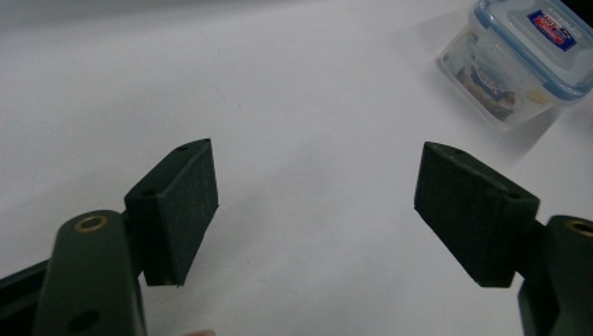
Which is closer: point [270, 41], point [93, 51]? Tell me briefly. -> Point [93, 51], it seems.
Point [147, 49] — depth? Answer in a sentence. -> It's roughly 16.2 cm from the lens.
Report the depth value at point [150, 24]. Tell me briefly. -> Estimated at 17.0 cm.
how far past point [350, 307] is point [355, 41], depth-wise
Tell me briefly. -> by 9.3 cm
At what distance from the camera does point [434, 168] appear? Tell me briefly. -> 9.7 cm from the camera.
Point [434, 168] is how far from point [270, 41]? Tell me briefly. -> Close to 14.3 cm.
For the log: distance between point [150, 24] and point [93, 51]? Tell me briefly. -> 3.6 cm or so.
